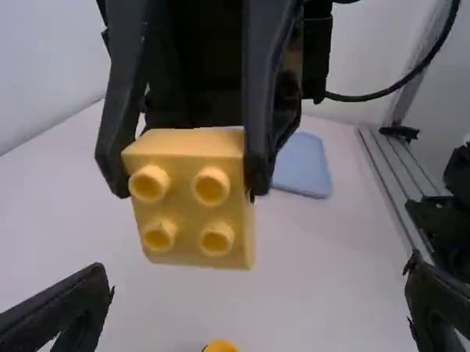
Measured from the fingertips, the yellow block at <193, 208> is 3 centimeters away.
